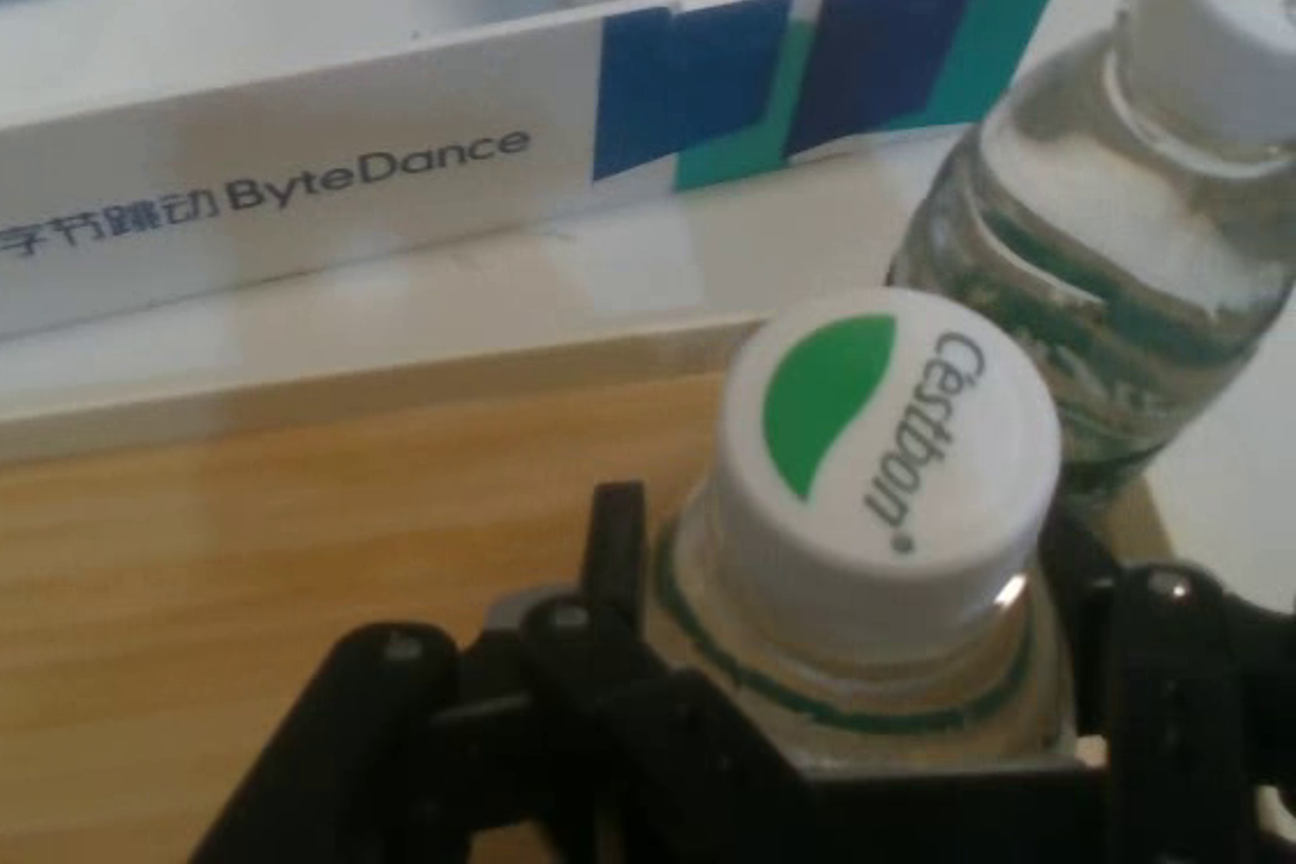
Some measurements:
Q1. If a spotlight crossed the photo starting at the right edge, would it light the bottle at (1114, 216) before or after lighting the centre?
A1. before

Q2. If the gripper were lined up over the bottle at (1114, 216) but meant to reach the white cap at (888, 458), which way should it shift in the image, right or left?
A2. left

